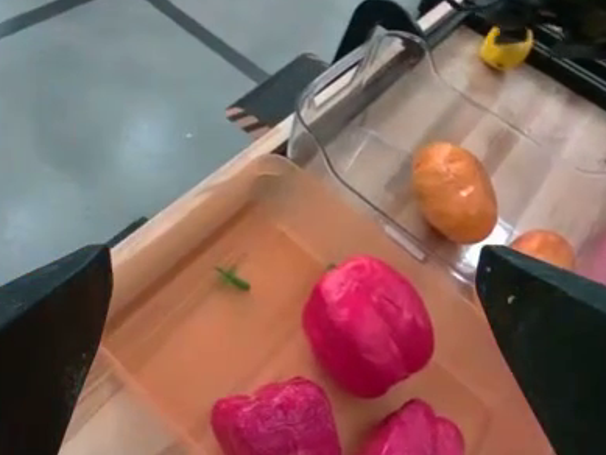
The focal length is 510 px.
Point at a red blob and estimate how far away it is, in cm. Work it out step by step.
Pixel: (366, 320)
Edge pixels: (330, 271), (403, 380)
Size in pixels = √((403 − 330)² + (380 − 271)²) = 131 px
Real size ≈ 7.8 cm
Depth = focal length × real size ÷ size in pixels = 510 × 7.8 ÷ 131 = 30.4 cm
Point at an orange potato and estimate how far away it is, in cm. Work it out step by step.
Pixel: (454, 187)
Edge pixels: (437, 141), (471, 242)
Size in pixels = √((471 − 437)² + (242 − 141)²) = 107 px
Real size ≈ 8.9 cm
Depth = focal length × real size ÷ size in pixels = 510 × 8.9 ÷ 107 = 42.4 cm
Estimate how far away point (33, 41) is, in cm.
174.0
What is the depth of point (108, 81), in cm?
169.3
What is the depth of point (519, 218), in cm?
47.4
